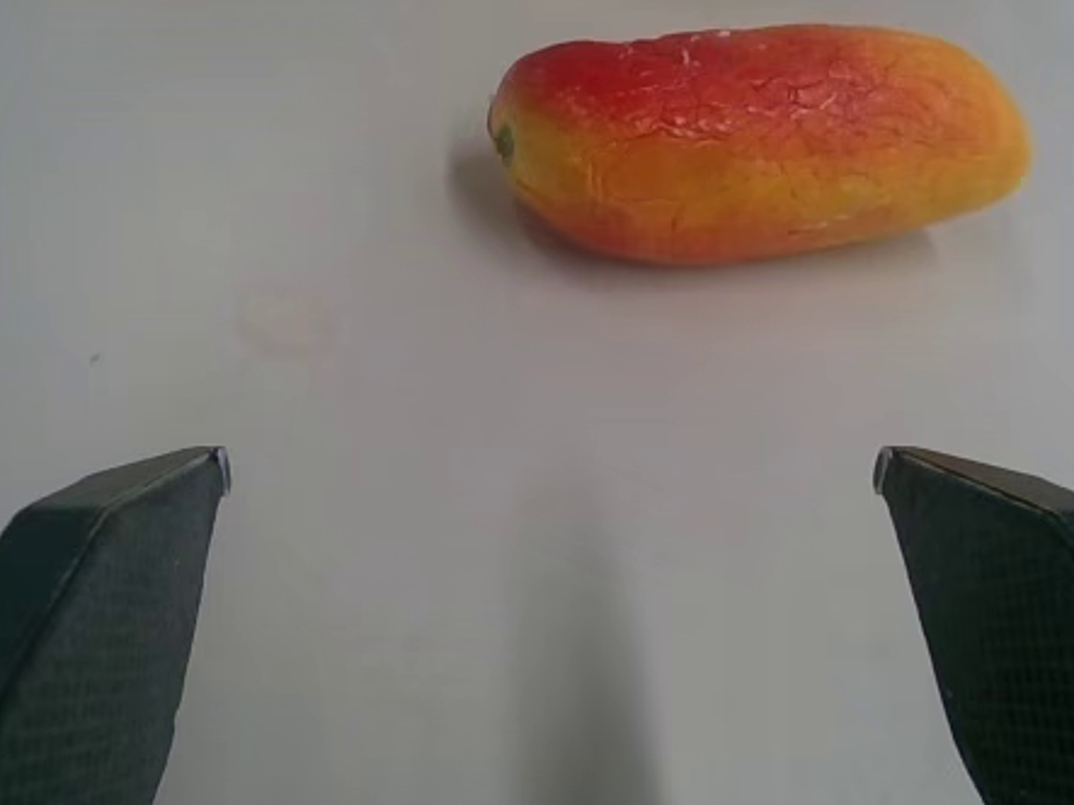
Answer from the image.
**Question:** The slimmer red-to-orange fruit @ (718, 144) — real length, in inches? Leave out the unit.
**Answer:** 4.3

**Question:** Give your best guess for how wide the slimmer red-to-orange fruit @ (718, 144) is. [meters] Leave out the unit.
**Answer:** 0.044

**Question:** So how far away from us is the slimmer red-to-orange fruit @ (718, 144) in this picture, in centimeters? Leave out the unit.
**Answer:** 17.7

